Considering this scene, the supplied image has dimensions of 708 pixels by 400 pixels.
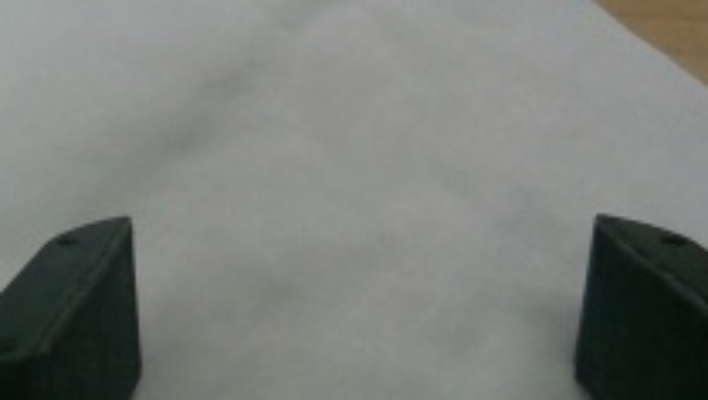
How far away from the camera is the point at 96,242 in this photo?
8.4cm

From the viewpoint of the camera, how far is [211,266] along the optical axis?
0.381 ft

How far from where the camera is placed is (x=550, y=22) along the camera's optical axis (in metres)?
0.14

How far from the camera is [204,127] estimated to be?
0.419 ft

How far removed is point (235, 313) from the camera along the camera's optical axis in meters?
0.11

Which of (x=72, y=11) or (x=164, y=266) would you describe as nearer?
(x=164, y=266)

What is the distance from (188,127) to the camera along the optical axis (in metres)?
0.13

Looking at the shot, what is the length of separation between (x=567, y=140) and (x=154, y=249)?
7.2 centimetres

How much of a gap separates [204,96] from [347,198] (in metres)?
0.03

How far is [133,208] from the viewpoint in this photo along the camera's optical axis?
120mm

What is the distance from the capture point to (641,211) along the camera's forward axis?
124 millimetres

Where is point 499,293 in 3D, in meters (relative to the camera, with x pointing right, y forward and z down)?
(0.022, 0.116, 0.015)

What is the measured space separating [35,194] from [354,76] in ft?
0.19

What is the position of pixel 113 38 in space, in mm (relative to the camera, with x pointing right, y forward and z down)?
(-45, 136, -30)

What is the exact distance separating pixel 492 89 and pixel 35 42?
85 mm

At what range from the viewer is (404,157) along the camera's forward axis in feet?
0.41

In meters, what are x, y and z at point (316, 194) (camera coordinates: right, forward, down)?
(-0.006, 0.123, -0.001)

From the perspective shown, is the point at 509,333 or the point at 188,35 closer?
the point at 509,333

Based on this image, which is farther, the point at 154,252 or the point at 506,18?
the point at 506,18

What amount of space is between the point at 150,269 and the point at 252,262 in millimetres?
16

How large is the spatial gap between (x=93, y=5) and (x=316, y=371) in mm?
83
